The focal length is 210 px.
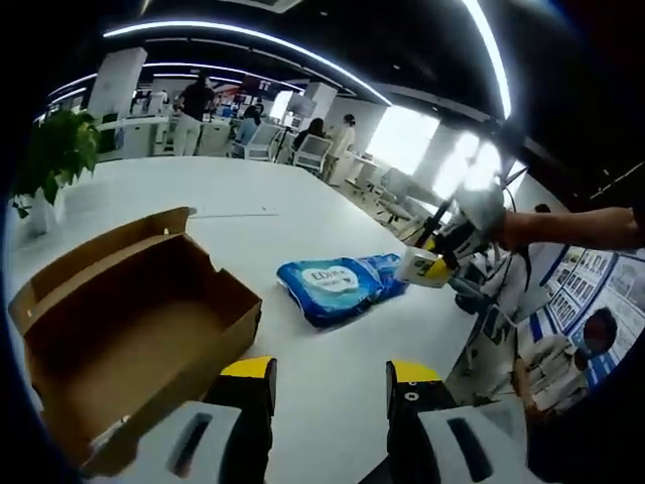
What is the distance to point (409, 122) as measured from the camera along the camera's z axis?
11.969 ft

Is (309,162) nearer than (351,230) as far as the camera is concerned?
No

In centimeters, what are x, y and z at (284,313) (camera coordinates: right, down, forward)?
(-7.3, 7.9, 31.6)

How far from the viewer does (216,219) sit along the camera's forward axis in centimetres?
43.5

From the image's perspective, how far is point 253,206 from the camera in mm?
552

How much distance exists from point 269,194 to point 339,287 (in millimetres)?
469

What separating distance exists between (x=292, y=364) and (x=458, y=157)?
14.718 ft

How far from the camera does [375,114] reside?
4027 millimetres

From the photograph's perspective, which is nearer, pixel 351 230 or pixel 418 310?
pixel 418 310

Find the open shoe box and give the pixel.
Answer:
(131,333)

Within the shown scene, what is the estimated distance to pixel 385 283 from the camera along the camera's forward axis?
1.411 feet

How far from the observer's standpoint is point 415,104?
3404 mm

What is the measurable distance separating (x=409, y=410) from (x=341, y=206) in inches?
32.22

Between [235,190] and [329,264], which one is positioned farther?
[235,190]

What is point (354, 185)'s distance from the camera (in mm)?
4009

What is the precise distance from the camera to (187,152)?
6.228 ft

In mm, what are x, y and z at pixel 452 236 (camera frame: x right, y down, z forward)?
(217, -46, 338)

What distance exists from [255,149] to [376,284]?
2521 millimetres
